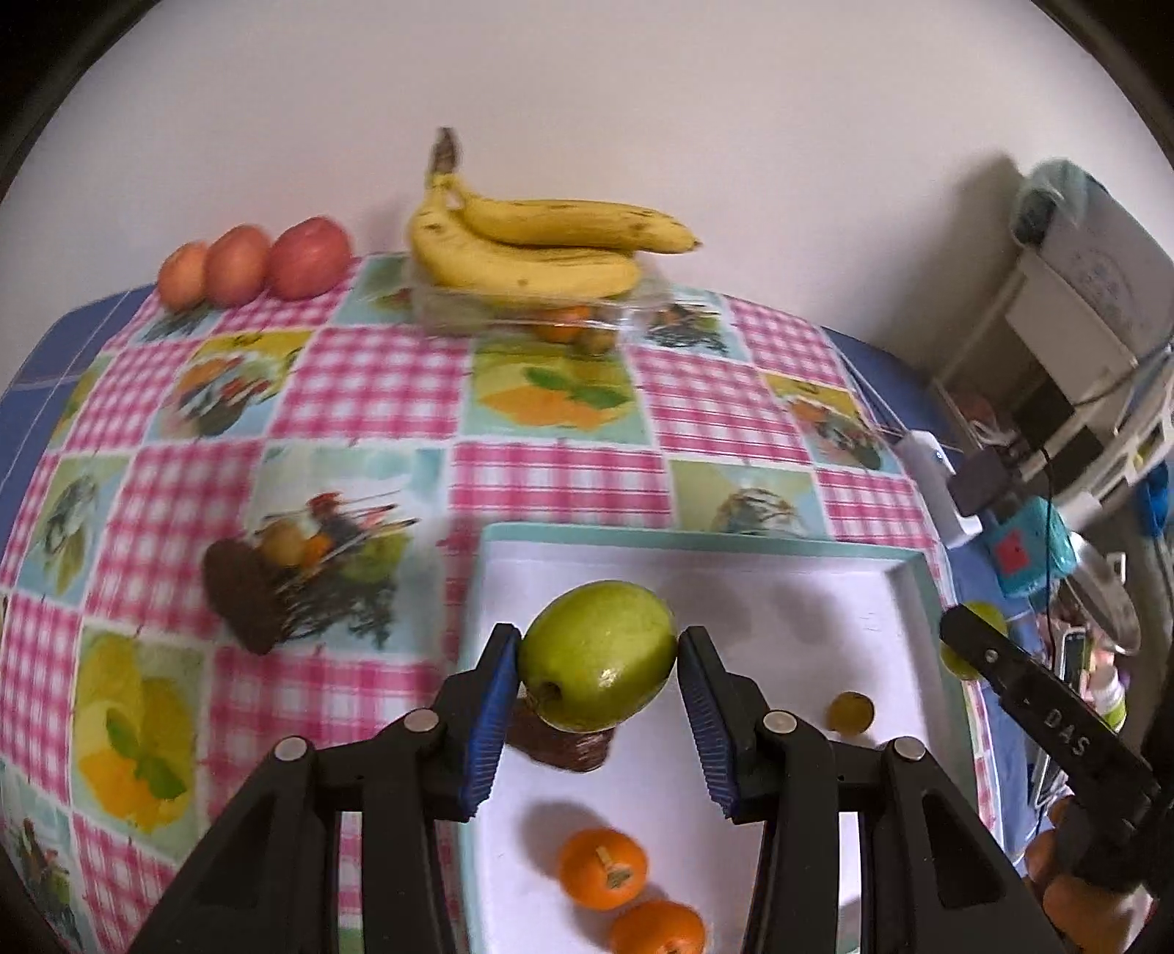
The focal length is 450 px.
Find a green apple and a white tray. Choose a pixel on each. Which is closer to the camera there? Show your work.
Green apple: at (596, 674), depth ≈ 10.0 cm
White tray: at (899, 588), depth ≈ 27.1 cm
Comparison: 10.0 < 27.1
Closer: green apple
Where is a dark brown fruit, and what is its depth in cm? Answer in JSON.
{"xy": [562, 742], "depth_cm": 15.7}
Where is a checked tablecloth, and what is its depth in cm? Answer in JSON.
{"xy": [353, 382], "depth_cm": 25.7}
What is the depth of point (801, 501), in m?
0.288
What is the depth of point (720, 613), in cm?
23.3
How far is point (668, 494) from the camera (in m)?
0.263
